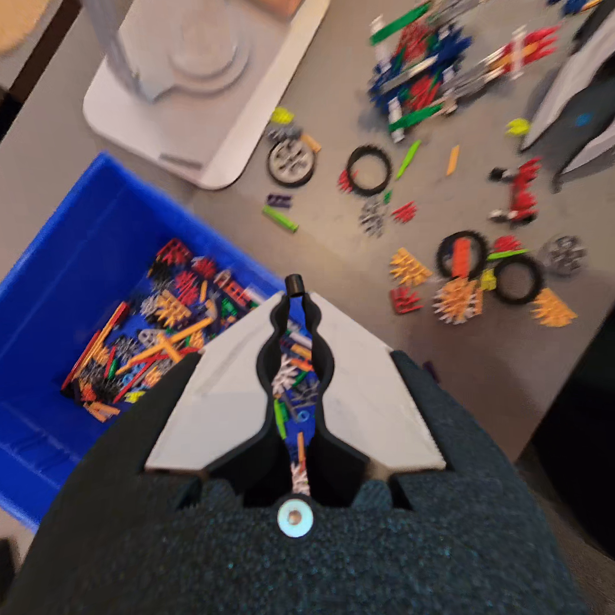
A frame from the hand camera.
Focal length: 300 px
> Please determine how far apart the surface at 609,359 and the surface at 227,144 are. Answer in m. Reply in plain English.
Approximately 0.415 m.
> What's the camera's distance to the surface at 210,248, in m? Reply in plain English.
I'd say 0.226 m.
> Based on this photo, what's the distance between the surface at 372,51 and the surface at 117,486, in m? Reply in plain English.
Best guess: 0.384 m.
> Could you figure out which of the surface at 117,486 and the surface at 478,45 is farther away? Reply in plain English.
The surface at 478,45 is deeper.
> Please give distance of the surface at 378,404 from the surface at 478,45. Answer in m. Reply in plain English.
About 0.380 m, straight-line.
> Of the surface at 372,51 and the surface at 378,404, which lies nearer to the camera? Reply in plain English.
The surface at 378,404 is the nearer one.
